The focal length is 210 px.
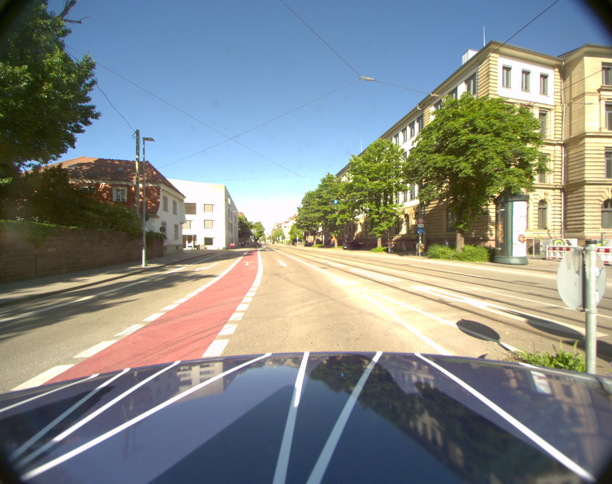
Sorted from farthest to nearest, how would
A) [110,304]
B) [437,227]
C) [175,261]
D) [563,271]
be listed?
1. [437,227]
2. [175,261]
3. [563,271]
4. [110,304]

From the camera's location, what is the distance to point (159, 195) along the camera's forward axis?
75.0 feet

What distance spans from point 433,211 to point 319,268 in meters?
20.4

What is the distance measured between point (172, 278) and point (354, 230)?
43099 mm

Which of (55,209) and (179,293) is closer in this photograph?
(179,293)

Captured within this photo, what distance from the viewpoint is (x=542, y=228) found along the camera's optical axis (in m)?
22.4

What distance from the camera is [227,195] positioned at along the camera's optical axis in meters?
49.1

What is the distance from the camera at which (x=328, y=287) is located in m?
7.82

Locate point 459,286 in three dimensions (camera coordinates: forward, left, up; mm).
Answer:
(7736, -5490, -1502)

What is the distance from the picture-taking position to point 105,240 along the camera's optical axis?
1393 centimetres

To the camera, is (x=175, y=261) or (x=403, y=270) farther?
(x=175, y=261)

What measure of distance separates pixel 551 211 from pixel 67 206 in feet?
132

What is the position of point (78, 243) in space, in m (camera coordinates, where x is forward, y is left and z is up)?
(11.91, 12.65, 0.07)

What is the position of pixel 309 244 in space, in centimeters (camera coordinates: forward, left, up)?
(6972, -82, 5)

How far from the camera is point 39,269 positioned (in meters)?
9.78

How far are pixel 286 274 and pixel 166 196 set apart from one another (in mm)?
22265

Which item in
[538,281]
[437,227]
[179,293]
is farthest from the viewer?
[437,227]

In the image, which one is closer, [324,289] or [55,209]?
[324,289]

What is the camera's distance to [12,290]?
314 inches

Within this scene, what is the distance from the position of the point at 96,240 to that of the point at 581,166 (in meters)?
40.3

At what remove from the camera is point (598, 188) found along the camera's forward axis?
2033 cm

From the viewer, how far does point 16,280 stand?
885 cm

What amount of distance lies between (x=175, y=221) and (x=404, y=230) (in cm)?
3222
